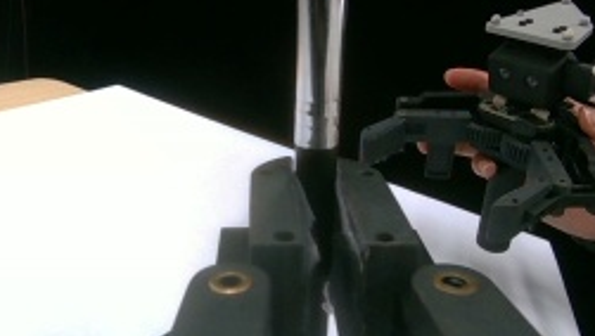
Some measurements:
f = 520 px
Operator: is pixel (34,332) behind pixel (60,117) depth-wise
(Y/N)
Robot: N
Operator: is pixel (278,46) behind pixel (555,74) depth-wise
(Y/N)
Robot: Y
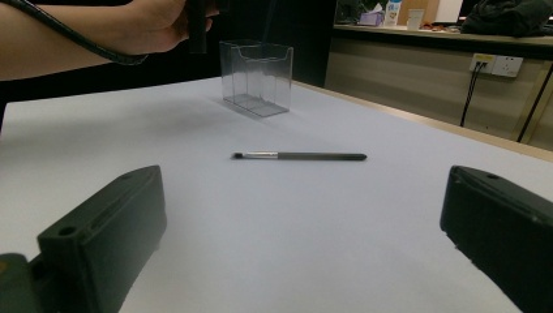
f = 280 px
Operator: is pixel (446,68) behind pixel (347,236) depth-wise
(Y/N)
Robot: Y
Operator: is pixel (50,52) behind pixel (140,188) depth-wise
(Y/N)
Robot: Y
